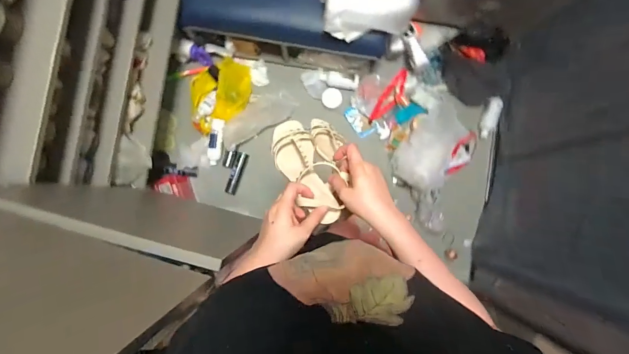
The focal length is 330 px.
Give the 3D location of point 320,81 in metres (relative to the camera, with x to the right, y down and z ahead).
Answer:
(0.027, -0.416, 1.463)

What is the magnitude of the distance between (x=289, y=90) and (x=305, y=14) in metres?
0.320

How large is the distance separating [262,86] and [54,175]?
88.6 centimetres

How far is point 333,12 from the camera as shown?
1.144 meters

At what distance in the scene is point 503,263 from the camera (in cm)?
132.9

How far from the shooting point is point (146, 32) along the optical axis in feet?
3.682

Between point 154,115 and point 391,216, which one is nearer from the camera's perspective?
point 391,216

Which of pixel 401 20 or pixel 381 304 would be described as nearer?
pixel 381 304

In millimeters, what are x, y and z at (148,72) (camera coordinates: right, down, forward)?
(-568, -357, 1147)

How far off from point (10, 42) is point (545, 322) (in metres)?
1.616

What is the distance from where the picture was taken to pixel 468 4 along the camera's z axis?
54.88 inches

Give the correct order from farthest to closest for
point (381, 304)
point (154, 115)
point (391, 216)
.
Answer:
point (154, 115), point (391, 216), point (381, 304)

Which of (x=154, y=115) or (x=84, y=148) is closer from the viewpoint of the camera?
(x=84, y=148)

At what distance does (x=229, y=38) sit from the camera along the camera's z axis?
1403 mm

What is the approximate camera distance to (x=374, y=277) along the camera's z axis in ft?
1.134

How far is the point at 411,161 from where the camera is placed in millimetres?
1395

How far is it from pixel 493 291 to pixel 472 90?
2.664ft

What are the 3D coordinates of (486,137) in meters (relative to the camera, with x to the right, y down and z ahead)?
(0.753, -0.175, 1.469)

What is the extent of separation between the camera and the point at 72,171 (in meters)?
0.840

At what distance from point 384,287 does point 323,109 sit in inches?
48.29

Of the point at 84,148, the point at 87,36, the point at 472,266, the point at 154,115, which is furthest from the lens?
the point at 472,266

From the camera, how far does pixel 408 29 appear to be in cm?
131.6

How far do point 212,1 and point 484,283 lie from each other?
1592mm
